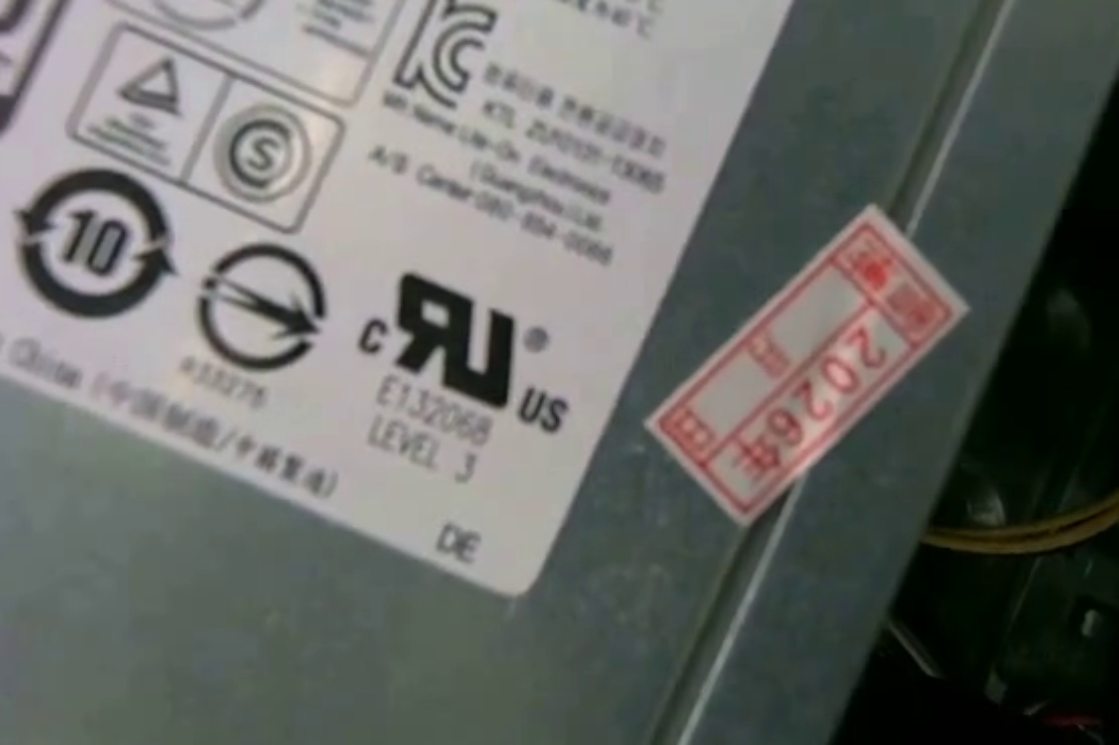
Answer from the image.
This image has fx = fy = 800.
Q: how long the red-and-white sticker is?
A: Approximately 1.5 cm
